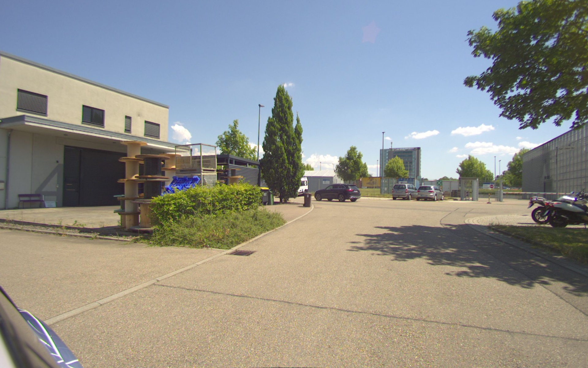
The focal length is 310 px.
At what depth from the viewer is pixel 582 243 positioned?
6.72 m

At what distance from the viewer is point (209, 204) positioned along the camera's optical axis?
378 inches

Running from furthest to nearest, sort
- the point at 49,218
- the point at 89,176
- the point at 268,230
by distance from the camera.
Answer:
the point at 89,176, the point at 49,218, the point at 268,230

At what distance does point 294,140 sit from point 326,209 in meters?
6.73

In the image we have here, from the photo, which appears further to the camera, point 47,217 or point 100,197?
point 100,197

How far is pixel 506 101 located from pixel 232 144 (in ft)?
78.9

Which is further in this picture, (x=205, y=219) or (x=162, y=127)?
(x=162, y=127)

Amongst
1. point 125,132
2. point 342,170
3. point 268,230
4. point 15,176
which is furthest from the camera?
point 342,170

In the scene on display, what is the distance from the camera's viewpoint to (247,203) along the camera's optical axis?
11.6 metres

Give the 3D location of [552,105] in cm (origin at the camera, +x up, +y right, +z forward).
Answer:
(247, 861, 998)

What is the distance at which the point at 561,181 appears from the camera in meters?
43.0

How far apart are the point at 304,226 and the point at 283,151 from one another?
12494mm

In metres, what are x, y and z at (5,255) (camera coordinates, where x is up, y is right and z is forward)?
(-1.54, -6.18, 6.65)

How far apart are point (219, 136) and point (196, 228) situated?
23.4 m

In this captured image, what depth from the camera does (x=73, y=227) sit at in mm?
10553

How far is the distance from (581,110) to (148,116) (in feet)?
92.4

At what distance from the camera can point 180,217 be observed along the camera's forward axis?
8517mm

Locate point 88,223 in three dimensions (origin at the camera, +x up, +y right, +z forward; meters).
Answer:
(-1.59, -8.11, 12.36)

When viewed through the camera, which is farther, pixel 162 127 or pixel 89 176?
pixel 162 127

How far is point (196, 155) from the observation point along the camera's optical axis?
1063 cm

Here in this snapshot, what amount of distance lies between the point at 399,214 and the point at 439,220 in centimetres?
301

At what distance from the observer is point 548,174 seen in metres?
48.3

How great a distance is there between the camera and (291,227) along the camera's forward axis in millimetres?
11279
